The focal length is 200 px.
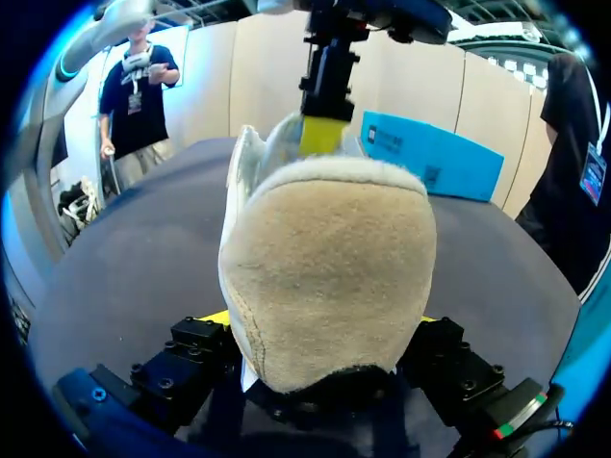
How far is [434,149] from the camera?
30.7 cm

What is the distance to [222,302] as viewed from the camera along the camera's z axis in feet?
0.471

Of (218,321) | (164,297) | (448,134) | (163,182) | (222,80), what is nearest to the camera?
(218,321)

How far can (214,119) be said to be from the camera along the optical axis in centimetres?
160.4

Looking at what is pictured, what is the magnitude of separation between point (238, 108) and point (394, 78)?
4.645 feet

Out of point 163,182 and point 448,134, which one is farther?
point 163,182

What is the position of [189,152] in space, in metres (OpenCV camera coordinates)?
(-0.395, -0.258, 0.569)

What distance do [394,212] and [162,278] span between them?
0.199 meters

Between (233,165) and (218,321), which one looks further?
(233,165)

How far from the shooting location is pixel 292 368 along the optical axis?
5.5cm

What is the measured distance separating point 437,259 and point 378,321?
0.191 metres

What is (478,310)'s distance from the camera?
0.437 feet

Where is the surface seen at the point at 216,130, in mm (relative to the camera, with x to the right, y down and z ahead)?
(-866, -952, 1664)

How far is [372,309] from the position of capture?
5.5cm

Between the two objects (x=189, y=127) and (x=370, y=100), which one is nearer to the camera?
(x=370, y=100)

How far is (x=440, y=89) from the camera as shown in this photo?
1197mm

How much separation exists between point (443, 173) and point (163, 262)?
1.589 ft

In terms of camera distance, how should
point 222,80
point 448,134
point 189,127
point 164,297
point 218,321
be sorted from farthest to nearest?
point 189,127, point 222,80, point 448,134, point 164,297, point 218,321

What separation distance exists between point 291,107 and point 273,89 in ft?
0.758

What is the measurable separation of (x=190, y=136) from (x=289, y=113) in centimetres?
104.7

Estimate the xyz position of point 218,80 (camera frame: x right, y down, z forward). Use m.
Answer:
(-0.827, -1.377, 1.381)

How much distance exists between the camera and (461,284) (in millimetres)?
163

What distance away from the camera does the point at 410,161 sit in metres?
0.358
